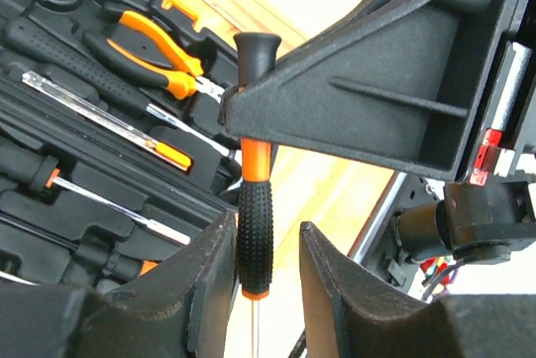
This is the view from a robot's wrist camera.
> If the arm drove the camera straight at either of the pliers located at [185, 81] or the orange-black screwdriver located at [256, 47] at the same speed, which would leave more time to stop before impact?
The pliers.
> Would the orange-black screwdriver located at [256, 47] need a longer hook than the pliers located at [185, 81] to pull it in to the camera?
No.
